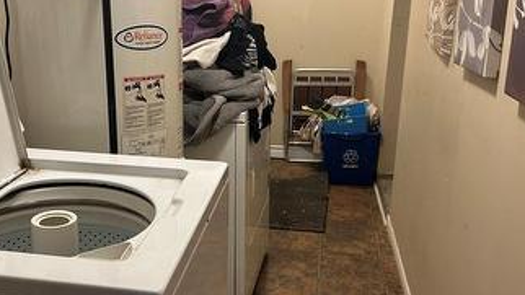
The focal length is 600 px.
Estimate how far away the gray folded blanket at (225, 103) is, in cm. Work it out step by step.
Edge pixels: (183, 96), (264, 96)
Real span: about 30.2 cm
Span in the image = 264 - 183 = 81 px
Distance from the camera = focal length * real span / span in the image = 600 * 30.2 / 81 = 223.7 cm
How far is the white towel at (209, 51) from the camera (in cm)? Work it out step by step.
Edge pixels: (181, 53), (230, 36)
Real span: about 19.7 cm
Span in the image = sqrt((230 - 181)^2 + (53 - 36)^2) = 52 px
Distance from the camera = focal length * real span / span in the image = 600 * 19.7 / 52 = 227.3 cm
